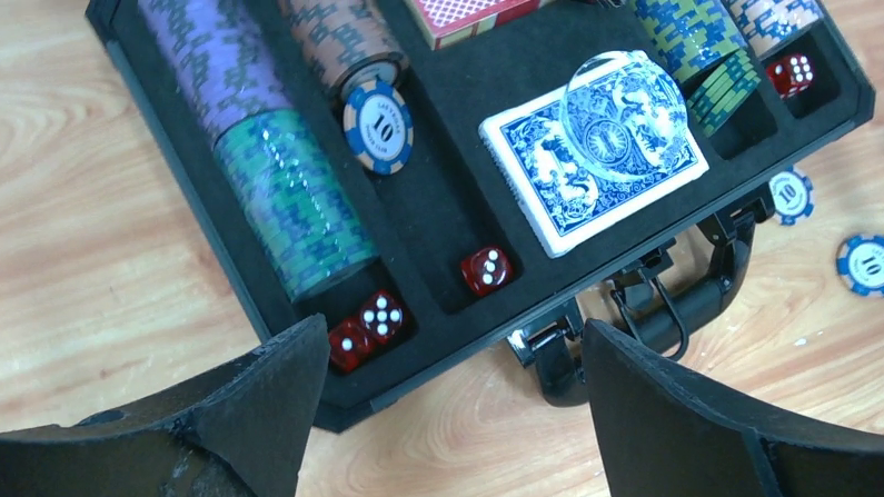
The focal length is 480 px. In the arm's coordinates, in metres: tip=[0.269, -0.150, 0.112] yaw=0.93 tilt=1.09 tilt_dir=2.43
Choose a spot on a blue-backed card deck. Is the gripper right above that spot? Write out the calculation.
Blue-backed card deck: at (573, 202)
Spot straight below the gripper: (437, 336)
Offset right in the picture ≈ 0.058 m
Offset up in the picture ≈ 0.058 m
Picture right, in the arm's axes = (cos(yaw), sin(yaw)) = (cos(0.93), sin(0.93)) = (0.598, 0.802)
Picture up, in the arm's axes = (-sin(yaw), cos(yaw)) = (-0.802, 0.598)
Move = offset right × picture right + offset up × picture up = 0.058 × (0.598, 0.802) + 0.058 × (-0.802, 0.598) = (-0.012, 0.081) m
Goal = tip + move = (0.269, -0.150) + (-0.012, 0.081) = (0.257, -0.069) m
Distance to move = √((-0.012)² + 0.081²) = 0.082 m
Lined up (within 0.02 m)? 0.082 ≥ 0.02, so no
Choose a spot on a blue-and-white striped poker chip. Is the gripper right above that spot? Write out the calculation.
Blue-and-white striped poker chip: at (792, 188)
Spot straight below the gripper: (437, 336)
Offset right in the picture ≈ 0.226 m
Offset up in the picture ≈ 0.099 m
Picture right, in the arm's axes = (cos(yaw), sin(yaw)) = (cos(0.93), sin(0.93)) = (0.598, 0.802)
Picture up, in the arm's axes = (-sin(yaw), cos(yaw)) = (-0.802, 0.598)
Move = offset right × picture right + offset up × picture up = 0.226 × (0.598, 0.802) + 0.099 × (-0.802, 0.598) = (0.056, 0.240) m
Goal = tip + move = (0.269, -0.150) + (0.056, 0.240) = (0.325, 0.090) m
Distance to move = √(0.056² + 0.240²) = 0.246 m
Lined up (within 0.02 m)? 0.246 ≥ 0.02, so no
